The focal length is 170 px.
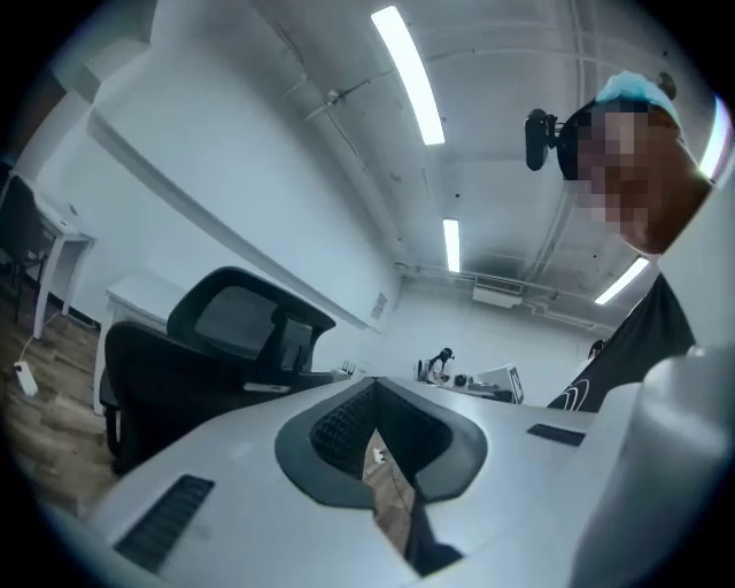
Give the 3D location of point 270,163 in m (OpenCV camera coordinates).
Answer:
(-1.020, -1.337, 1.403)

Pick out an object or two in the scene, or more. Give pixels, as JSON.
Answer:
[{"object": "chair", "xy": [208, 346]}]

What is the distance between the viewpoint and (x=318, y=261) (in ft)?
7.309

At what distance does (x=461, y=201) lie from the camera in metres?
2.174

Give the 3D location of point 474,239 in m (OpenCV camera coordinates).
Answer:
(1.820, -0.922, 2.655)

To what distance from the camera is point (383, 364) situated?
12.642ft

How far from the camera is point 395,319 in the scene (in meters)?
4.207

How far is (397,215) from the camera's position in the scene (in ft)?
9.221

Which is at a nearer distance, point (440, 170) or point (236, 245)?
point (236, 245)

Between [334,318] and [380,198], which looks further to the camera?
[334,318]

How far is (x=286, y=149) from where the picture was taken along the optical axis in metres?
1.476

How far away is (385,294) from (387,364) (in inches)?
63.72

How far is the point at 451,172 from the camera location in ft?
6.112

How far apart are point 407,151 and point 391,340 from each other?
12.076 feet

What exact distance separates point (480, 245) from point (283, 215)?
3073 mm

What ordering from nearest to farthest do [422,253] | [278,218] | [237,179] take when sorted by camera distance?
[237,179] → [278,218] → [422,253]

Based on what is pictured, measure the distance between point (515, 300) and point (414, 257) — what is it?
2.214m

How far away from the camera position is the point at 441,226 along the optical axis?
264.7 cm
